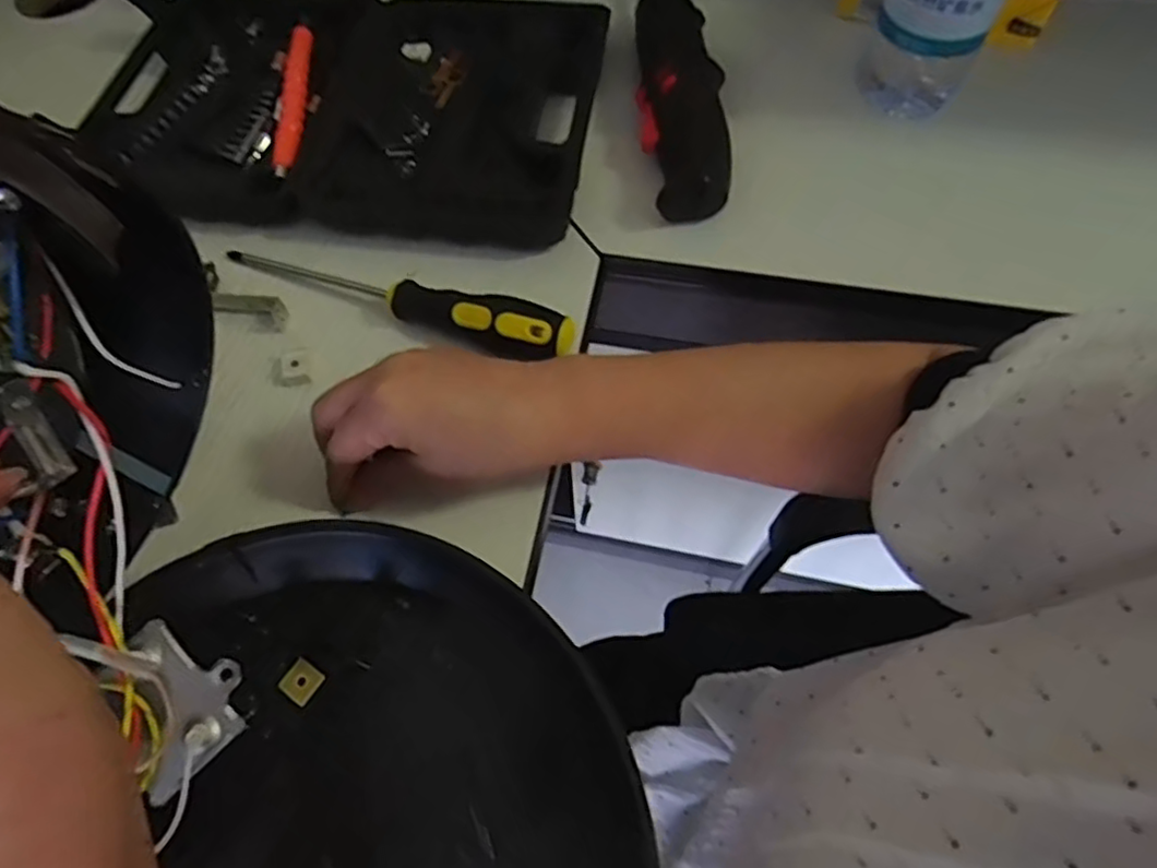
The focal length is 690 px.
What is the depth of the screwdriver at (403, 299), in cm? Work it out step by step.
Opposite edges: (227, 257), (575, 344)
Real size across the view ~ 20.2 cm
Size in the image = sqrt((575 - 227)**2 + (344 - 257)**2) = 359 px
Depth = focal length * real size / size in the image = 690 * 20.2 / 359 = 38.8 cm
